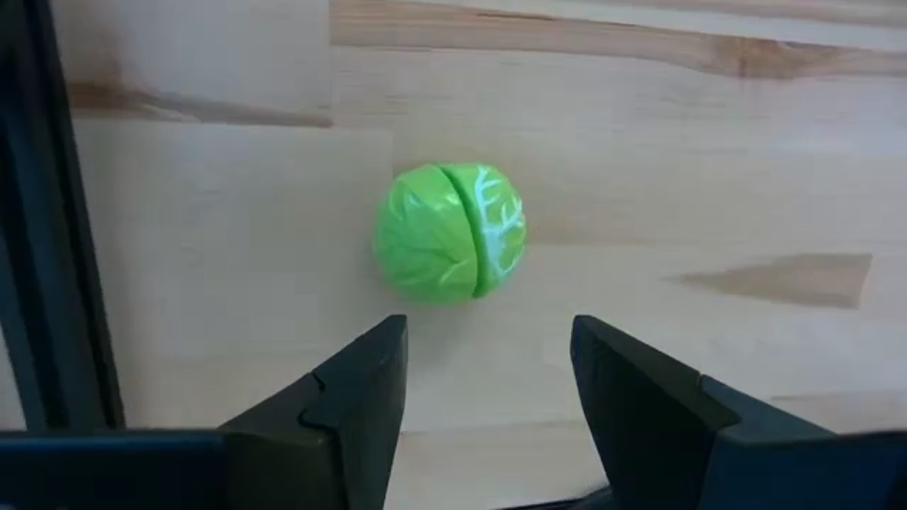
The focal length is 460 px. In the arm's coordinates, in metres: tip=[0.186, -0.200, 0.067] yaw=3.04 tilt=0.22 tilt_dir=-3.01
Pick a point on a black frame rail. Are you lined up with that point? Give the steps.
Black frame rail: pixel (43, 213)
Where the gripper would land: (458, 277)
Offset right in the image ≈ -0.131 m
Offset up in the image ≈ 0.022 m
Image right, in the arm's axes = (cos(yaw), sin(yaw)) = (cos(3.04), sin(3.04)) = (-0.995, 0.101)
Image up, in the arm's axes = (-sin(yaw), cos(yaw)) = (-0.101, -0.995)
Move = offset right × image right + offset up × image up = -0.131 × (-0.995, 0.101) + 0.022 × (-0.101, -0.995) = (0.128, -0.035) m
Goal = tip + move = (0.186, -0.200) + (0.128, -0.035) = (0.314, -0.235) m
Distance to move = √(0.128² + (-0.035)²) = 0.133 m
Lined up (within 0.02 m)? 0.133 ≥ 0.02, so no
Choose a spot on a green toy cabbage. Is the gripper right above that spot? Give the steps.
Green toy cabbage: pixel (449, 234)
Where the gripper would land: (458, 277)
Offset right in the image ≈ -0.003 m
Offset up in the image ≈ 0.015 m
Image right, in the arm's axes = (cos(yaw), sin(yaw)) = (cos(3.04), sin(3.04)) = (-0.995, 0.101)
Image up, in the arm's axes = (-sin(yaw), cos(yaw)) = (-0.101, -0.995)
Move = offset right × image right + offset up × image up = -0.003 × (-0.995, 0.101) + 0.015 × (-0.101, -0.995) = (0.001, -0.015) m
Goal = tip + move = (0.186, -0.200) + (0.001, -0.015) = (0.187, -0.215) m
Distance to move = √(0.001² + (-0.015)²) = 0.015 m
Lined up (within 0.02 m)? 0.015 < 0.02, so yes
